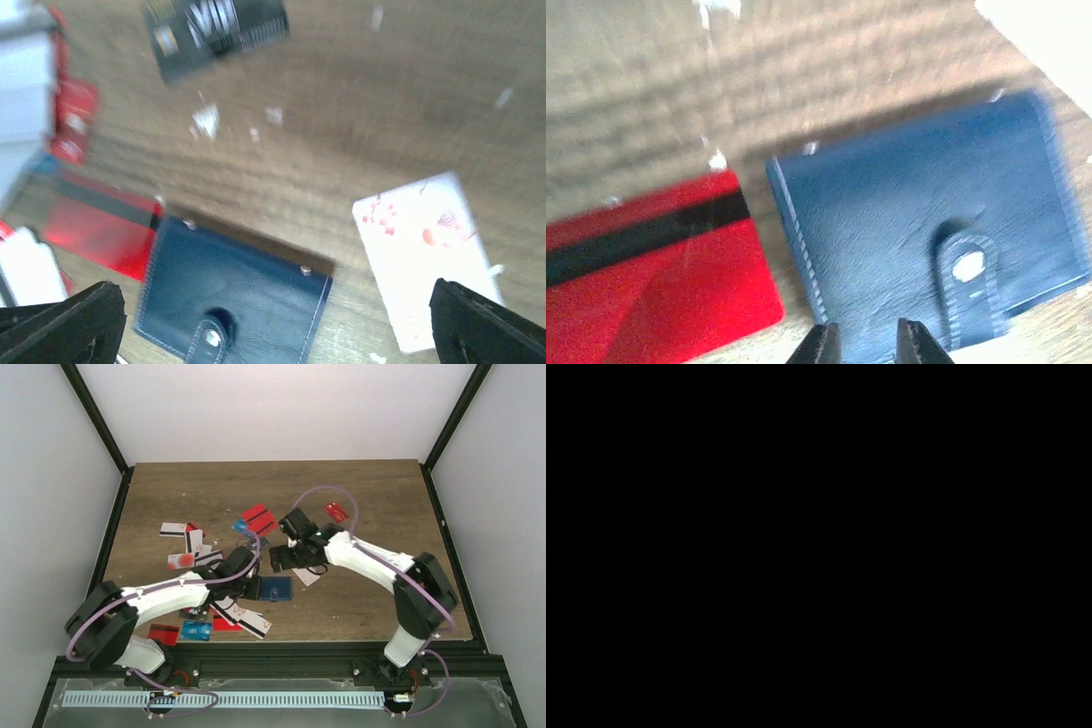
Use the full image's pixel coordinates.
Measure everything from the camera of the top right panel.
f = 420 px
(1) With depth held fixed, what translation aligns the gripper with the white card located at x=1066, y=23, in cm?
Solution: The move is 8.5 cm right and 6.2 cm up.
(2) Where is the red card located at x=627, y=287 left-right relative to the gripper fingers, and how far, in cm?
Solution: Roughly 7.4 cm left for the red card located at x=627, y=287.
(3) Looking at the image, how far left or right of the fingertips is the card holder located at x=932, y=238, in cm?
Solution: I'd say 2.1 cm right.
